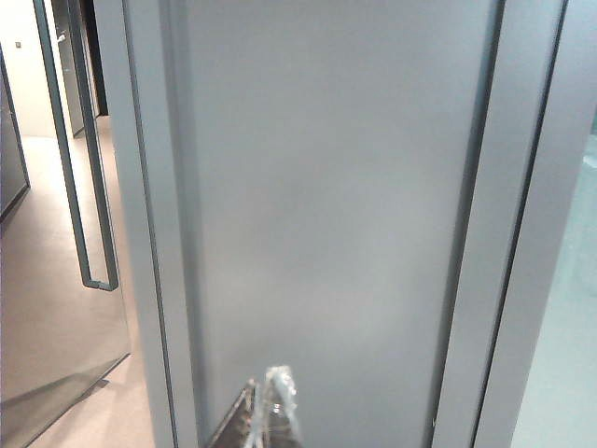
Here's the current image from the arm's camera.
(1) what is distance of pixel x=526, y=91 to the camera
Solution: 23.7 centimeters
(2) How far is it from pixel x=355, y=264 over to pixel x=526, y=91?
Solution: 15.2 centimeters
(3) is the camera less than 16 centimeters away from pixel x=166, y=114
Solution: no
